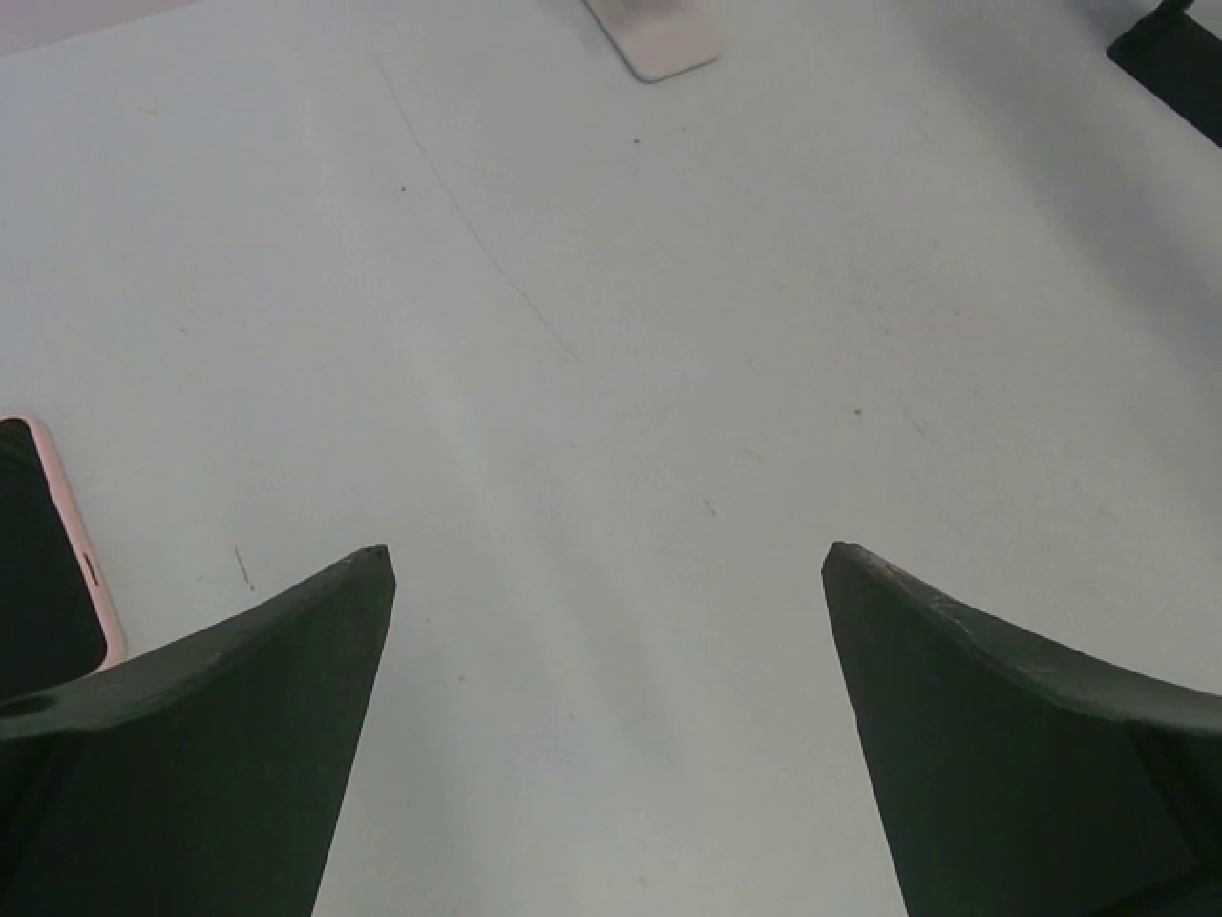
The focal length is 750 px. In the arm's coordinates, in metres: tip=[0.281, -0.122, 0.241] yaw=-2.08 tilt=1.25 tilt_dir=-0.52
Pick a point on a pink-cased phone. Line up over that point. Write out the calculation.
Pink-cased phone: at (48, 553)
Where the gripper would land: (594, 671)
Offset right in the image ≈ -0.267 m
Offset up in the image ≈ 0.054 m
Image right, in the arm's axes = (cos(yaw), sin(yaw)) = (cos(-2.08), sin(-2.08)) = (-0.487, -0.873)
Image up, in the arm's axes = (-sin(yaw), cos(yaw)) = (0.873, -0.487)
Move = offset right × image right + offset up × image up = -0.267 × (-0.487, -0.873) + 0.054 × (0.873, -0.487) = (0.177, 0.207) m
Goal = tip + move = (0.281, -0.122) + (0.177, 0.207) = (0.458, 0.085) m
Length of the move = √(0.177² + 0.207²) = 0.272 m
Lined up to begin with (within 0.02 m)? 0.272 ≥ 0.02, so no
